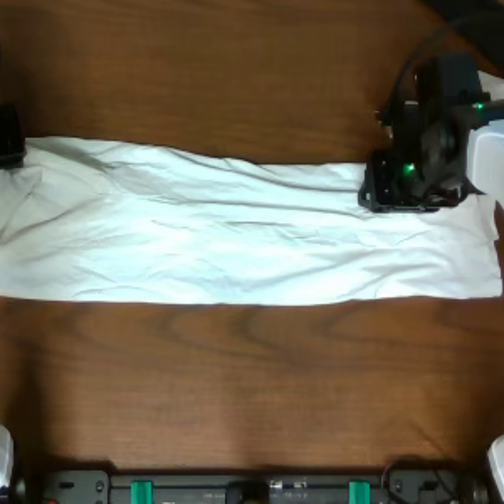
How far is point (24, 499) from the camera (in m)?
0.701
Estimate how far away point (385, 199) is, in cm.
82.5
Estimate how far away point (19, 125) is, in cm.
82.8
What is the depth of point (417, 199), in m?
0.820
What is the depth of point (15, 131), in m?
0.826
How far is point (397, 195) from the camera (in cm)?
83.0
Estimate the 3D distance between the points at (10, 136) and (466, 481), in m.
0.571
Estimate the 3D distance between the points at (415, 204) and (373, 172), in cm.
5.8
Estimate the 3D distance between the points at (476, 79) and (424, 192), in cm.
12.8
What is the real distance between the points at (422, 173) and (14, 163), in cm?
43.4
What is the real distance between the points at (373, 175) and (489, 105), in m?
0.174
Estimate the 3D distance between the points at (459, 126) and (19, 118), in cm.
45.3
